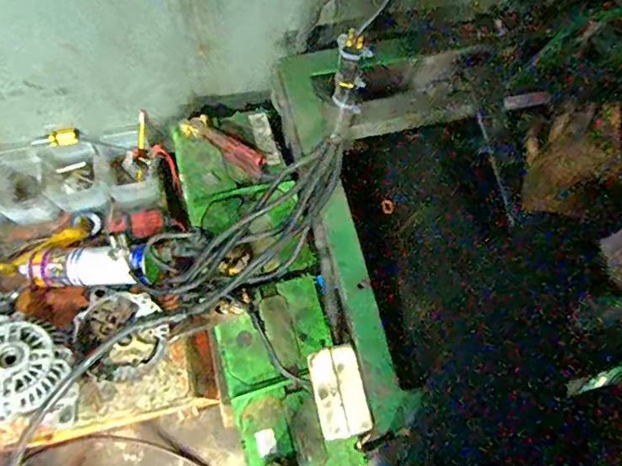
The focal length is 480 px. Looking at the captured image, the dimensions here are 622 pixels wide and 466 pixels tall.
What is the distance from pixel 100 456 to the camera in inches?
47.09

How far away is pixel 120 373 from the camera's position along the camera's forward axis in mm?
780

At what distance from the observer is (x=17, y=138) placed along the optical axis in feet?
2.754

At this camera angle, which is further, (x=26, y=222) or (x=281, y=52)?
(x=26, y=222)

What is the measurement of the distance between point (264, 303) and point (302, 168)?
0.228 metres

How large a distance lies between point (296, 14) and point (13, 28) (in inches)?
14.89

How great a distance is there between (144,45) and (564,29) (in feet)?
1.836

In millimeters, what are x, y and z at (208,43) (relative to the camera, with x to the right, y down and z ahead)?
(-155, -286, 737)

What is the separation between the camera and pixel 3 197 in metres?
0.915

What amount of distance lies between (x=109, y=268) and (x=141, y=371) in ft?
0.587

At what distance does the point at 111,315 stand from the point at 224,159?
31.6 centimetres

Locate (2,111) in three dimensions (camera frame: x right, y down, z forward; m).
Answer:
(-0.488, -0.193, 0.781)

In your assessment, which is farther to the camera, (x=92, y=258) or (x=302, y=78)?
(x=92, y=258)

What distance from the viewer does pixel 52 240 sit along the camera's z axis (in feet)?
2.771

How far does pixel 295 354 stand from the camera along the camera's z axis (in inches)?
28.70

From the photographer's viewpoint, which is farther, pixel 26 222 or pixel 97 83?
pixel 26 222

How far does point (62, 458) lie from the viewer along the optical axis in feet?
3.858

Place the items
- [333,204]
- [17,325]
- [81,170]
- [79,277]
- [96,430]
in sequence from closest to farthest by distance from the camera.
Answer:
[333,204] < [17,325] < [79,277] < [81,170] < [96,430]

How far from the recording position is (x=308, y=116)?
66.6 centimetres

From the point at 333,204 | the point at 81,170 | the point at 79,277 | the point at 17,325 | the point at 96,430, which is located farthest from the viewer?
the point at 96,430

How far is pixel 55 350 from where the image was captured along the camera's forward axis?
0.718m

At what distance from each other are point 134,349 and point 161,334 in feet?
0.152

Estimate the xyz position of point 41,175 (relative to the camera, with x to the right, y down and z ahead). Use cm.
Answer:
(-47.8, -10.3, 87.7)
